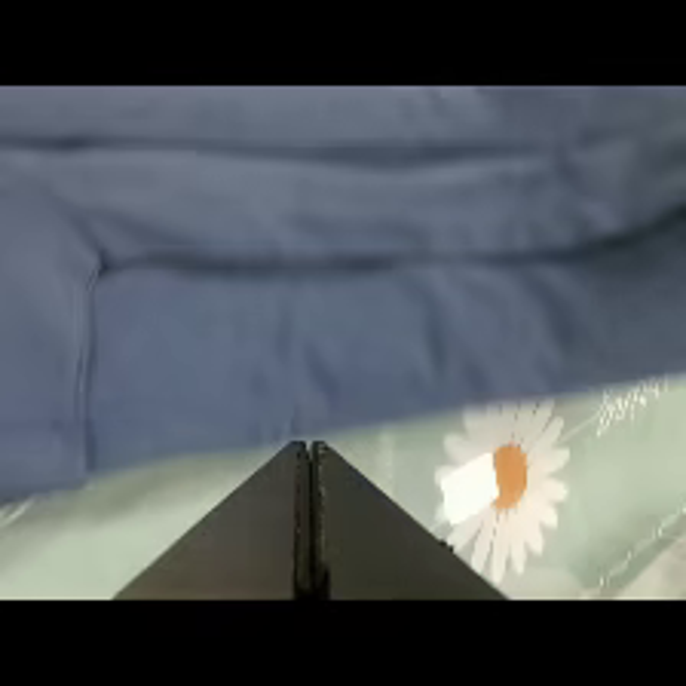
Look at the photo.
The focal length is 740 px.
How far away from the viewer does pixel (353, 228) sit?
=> 36.9 centimeters
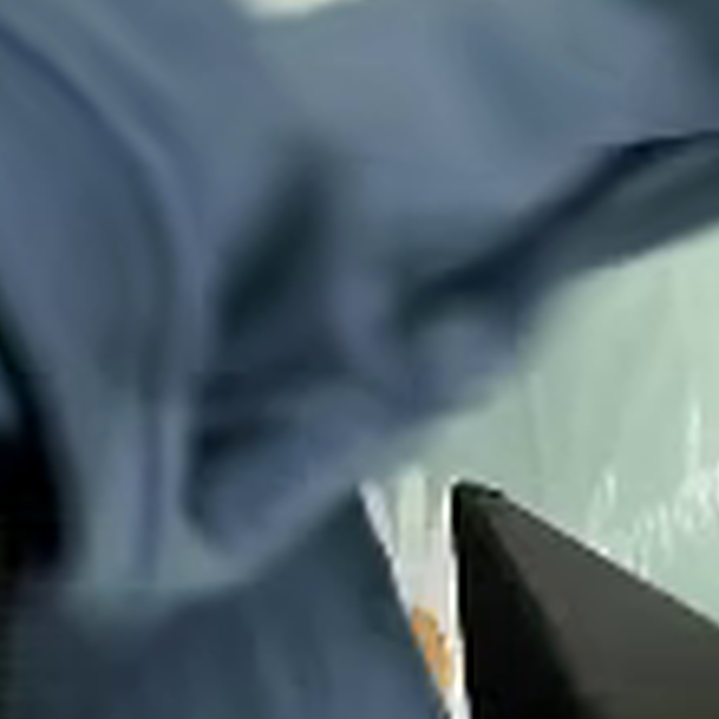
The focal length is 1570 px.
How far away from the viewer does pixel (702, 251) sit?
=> 60.1 centimeters
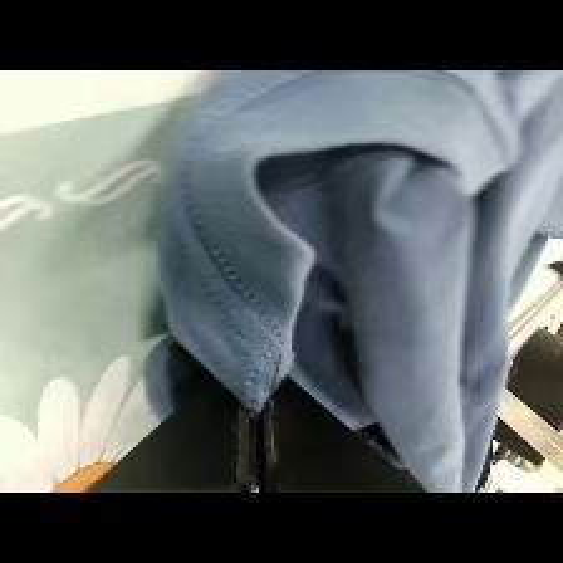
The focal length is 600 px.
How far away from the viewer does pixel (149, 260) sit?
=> 18.5 centimeters
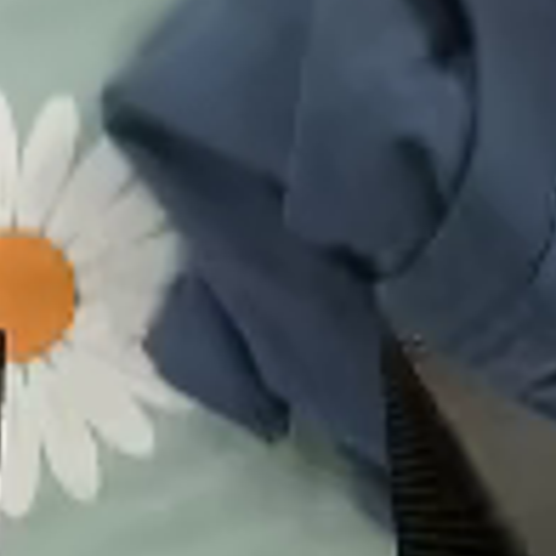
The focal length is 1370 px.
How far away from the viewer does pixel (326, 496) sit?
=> 41.4 centimeters
